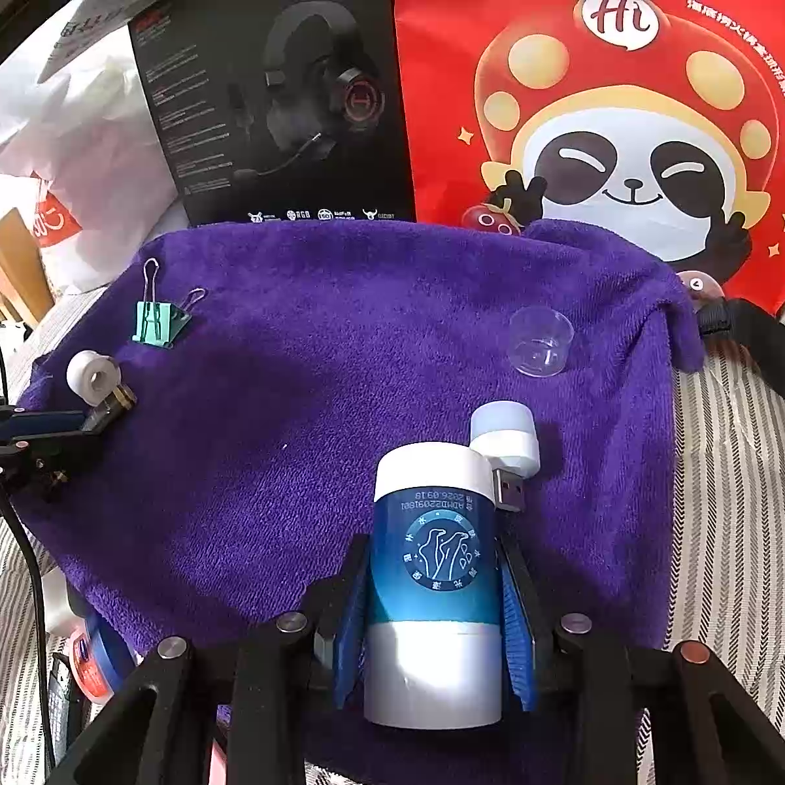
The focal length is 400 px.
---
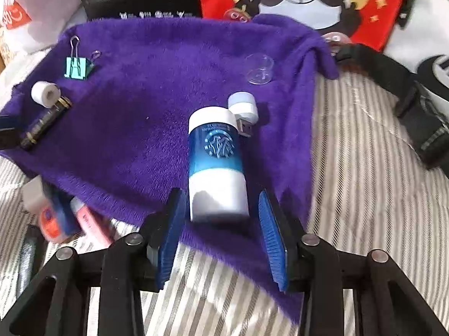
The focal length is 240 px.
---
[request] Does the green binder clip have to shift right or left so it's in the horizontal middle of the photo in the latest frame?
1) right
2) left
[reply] 1
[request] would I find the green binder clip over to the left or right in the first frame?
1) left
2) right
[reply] 1
